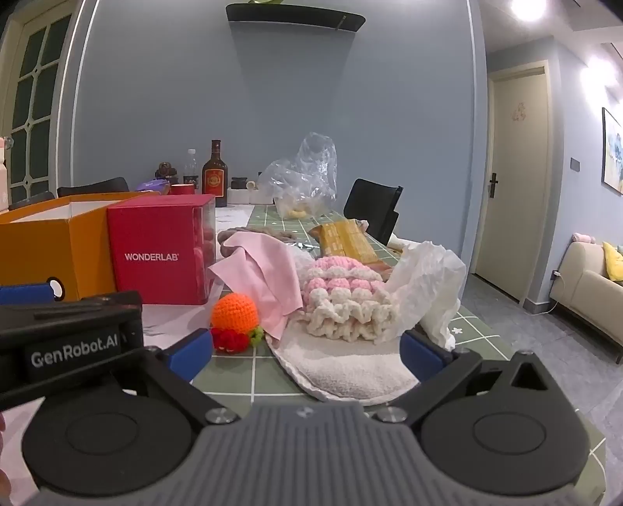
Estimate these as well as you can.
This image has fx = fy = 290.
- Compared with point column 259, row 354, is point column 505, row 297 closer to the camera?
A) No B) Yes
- A)
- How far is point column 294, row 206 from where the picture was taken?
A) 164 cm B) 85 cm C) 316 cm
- B)
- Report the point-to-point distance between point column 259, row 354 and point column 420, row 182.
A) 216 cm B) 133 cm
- B)
